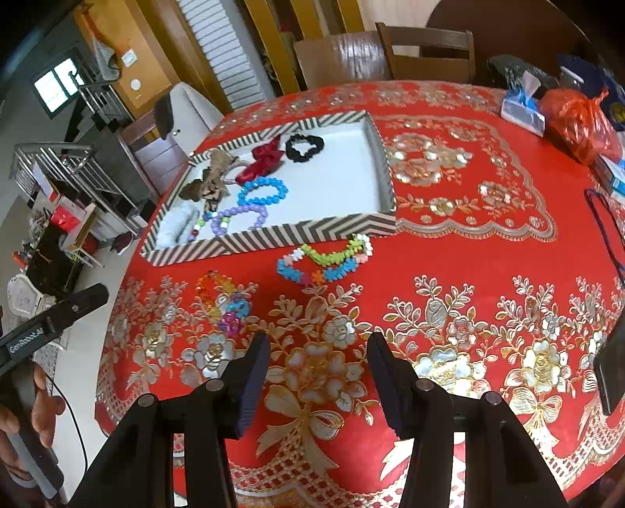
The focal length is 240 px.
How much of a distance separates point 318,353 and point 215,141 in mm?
542

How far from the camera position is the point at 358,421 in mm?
159

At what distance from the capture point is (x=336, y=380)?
17.9 centimetres

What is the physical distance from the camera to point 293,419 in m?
0.17

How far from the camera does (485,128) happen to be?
286mm

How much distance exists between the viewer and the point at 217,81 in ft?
2.60

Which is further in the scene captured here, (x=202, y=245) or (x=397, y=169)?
(x=397, y=169)

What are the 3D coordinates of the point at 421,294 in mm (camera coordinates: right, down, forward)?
(91, 15, 194)

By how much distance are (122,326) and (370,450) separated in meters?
0.36

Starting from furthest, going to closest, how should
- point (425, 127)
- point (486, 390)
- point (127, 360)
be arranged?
1. point (425, 127)
2. point (127, 360)
3. point (486, 390)

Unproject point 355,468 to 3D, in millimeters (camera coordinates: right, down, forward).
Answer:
(31, 146, 140)

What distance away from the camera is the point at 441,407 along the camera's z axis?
6.2 centimetres

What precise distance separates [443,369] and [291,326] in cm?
13.4

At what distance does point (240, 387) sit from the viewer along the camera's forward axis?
0.08 m

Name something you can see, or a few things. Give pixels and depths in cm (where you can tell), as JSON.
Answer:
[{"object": "multicolour flower bracelet", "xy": [326, 262]}, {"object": "blue bead bracelet", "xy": [263, 192]}, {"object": "orange-and-mixed bead bracelet", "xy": [223, 301]}, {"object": "black scrunchie", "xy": [306, 147], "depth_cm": 33.9}, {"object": "striped tray", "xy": [274, 238], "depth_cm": 23.6}, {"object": "tissue pack", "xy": [524, 110]}]

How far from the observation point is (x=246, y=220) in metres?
0.29

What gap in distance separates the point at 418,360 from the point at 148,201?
2441 millimetres
